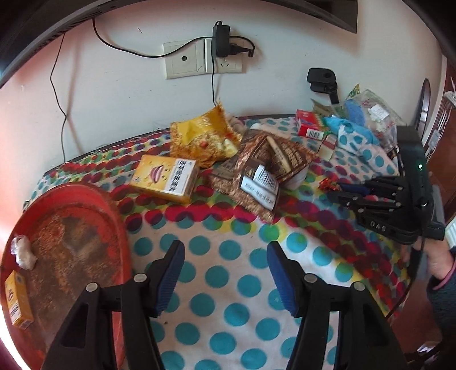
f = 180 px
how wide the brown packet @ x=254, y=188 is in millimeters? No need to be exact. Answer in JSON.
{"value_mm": 50}
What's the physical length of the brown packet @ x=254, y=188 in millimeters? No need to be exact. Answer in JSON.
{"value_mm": 97}
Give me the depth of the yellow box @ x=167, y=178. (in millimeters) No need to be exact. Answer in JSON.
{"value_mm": 214}
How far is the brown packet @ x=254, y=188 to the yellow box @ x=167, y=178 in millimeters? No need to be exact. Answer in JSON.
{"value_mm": 109}
